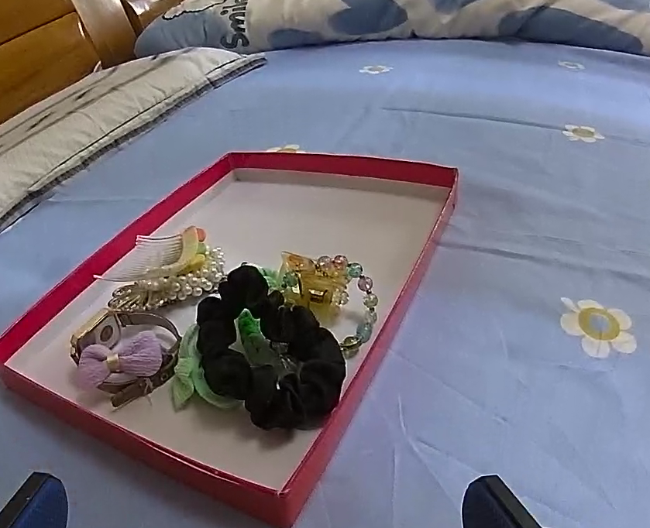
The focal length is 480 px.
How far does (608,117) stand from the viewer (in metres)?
0.478

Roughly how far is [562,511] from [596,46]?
33.24 inches

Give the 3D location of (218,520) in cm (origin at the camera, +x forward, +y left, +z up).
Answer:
(16.5, 4.0, -10.1)

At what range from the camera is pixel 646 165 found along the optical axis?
0.378 m

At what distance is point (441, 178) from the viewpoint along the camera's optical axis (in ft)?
1.178

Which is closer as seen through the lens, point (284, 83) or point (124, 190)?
point (124, 190)

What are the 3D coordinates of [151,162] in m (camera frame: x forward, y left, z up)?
(0.526, 0.198, 0.125)

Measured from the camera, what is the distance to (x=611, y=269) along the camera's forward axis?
0.272 meters

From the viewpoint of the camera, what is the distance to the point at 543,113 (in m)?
0.493

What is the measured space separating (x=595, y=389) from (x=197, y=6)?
1037 millimetres

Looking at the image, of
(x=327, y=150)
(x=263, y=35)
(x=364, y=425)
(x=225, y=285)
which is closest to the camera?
(x=364, y=425)

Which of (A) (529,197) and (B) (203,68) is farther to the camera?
(B) (203,68)

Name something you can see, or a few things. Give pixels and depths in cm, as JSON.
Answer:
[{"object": "black scrunchie", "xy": [275, 361], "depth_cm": 21.8}, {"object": "blue heart-print quilt", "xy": [482, 1], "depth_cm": 76.6}, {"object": "purple bow", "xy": [120, 367], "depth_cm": 22.2}, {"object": "striped pillow", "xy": [33, 166], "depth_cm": 51.5}, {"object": "shallow red box", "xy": [134, 439], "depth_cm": 17.2}]

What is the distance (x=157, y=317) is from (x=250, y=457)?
0.371ft

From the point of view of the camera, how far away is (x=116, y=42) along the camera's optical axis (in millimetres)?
1005

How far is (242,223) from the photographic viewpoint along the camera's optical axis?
0.367m

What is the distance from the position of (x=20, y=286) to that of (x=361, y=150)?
0.335 meters

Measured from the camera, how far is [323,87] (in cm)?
64.8
